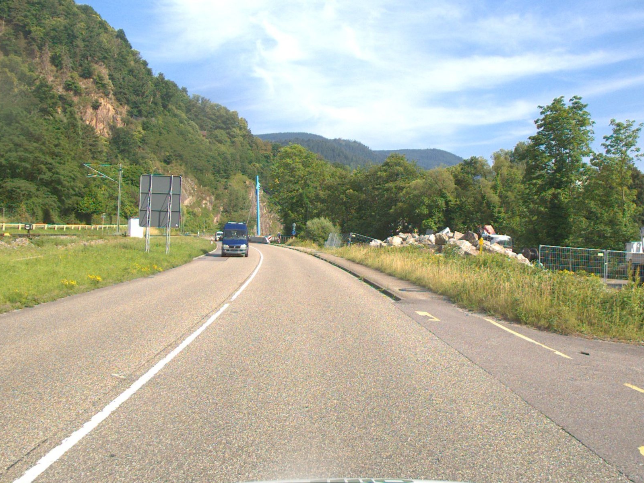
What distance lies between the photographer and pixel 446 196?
2894 inches

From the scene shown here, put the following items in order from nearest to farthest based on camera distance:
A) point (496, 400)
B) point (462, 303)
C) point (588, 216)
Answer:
point (496, 400), point (462, 303), point (588, 216)

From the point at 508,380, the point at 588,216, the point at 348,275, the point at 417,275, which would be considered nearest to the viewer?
the point at 508,380

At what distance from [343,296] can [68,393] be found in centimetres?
1144

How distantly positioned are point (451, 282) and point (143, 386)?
12.1m

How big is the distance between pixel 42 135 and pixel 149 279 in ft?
206

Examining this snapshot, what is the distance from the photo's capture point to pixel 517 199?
2810 inches

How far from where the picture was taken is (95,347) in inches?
364

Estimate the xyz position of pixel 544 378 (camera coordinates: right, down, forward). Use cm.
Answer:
(255, 150, 745)

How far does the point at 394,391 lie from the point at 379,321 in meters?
5.76

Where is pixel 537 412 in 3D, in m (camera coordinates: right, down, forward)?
(1.94, 1.46, 5.82)

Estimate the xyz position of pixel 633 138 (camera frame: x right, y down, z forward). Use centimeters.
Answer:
(2389, -754, 4958)

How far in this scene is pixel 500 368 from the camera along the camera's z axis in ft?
25.8

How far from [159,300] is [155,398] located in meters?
10.3

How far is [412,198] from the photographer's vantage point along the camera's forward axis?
74975 millimetres

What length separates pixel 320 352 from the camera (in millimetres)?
8896

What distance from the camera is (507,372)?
7.64 meters

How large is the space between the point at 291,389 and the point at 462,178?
74.0m

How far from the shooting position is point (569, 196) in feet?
183

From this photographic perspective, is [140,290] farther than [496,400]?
Yes

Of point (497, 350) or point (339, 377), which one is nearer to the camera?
point (339, 377)

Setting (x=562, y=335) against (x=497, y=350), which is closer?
(x=497, y=350)

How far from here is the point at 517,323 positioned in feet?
42.5
